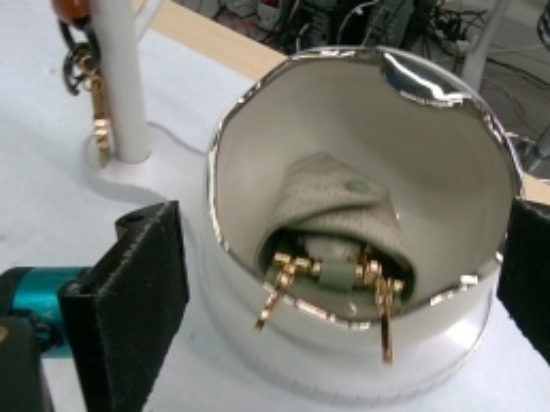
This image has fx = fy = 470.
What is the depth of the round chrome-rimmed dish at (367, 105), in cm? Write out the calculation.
Real span ≈ 15.6 cm
Edges: (308, 393), (395, 50)
Span in pixels = √((395 − 308)² + (393 − 50)²) = 354 px
Depth = focal length × real span / span in pixels = 470 × 15.6 / 354 = 20.7 cm
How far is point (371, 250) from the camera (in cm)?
17.2
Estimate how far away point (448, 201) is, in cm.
24.4
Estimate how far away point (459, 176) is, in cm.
22.9
